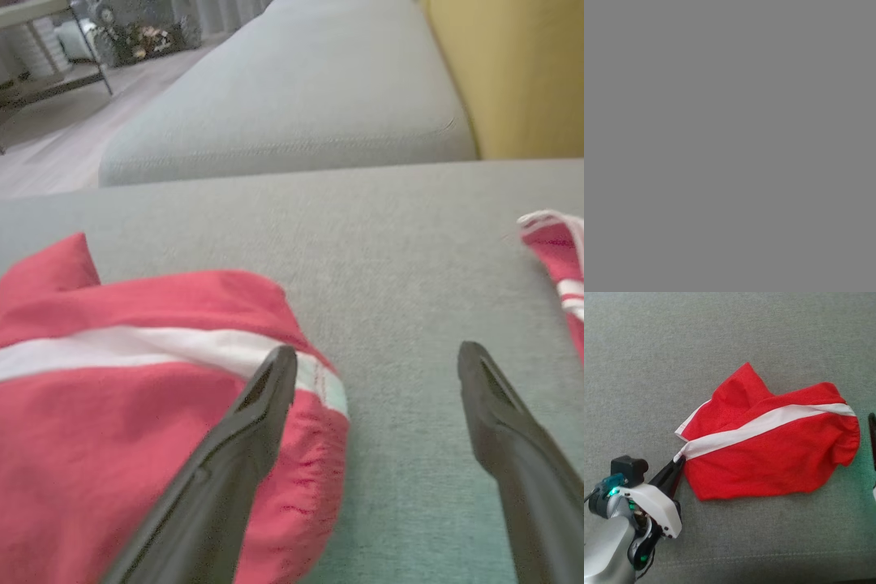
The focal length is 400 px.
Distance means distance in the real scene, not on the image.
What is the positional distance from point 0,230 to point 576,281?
1.556ft

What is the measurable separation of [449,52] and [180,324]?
2.841 feet

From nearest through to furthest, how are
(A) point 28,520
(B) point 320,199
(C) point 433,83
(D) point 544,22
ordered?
(A) point 28,520 → (B) point 320,199 → (D) point 544,22 → (C) point 433,83

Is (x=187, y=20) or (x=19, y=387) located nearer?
(x=19, y=387)

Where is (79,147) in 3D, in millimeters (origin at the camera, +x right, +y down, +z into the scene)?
(-851, -587, 1856)

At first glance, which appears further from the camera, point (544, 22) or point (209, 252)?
point (544, 22)

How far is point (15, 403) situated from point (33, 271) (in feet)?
0.32

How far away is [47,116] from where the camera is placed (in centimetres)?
235.4

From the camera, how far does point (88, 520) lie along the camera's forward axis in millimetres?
122

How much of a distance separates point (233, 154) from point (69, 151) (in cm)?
154.6

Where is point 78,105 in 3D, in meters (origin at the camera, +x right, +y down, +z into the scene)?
(-1.112, -0.980, 2.413)

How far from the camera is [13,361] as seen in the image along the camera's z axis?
0.16 meters

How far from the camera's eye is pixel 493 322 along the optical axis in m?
0.20

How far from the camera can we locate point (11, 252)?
1.225 ft

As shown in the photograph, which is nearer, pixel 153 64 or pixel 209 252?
pixel 209 252

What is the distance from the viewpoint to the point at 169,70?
2.70m

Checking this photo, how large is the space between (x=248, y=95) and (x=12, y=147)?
1851mm

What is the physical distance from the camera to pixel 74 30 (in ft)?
10.46

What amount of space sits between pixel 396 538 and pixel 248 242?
21.8 centimetres

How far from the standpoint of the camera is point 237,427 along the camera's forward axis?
84 mm

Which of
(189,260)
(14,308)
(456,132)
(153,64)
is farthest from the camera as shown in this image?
(153,64)

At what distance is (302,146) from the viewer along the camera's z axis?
0.56 meters

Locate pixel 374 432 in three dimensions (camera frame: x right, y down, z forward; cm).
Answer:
(3.6, 6.2, 17.0)
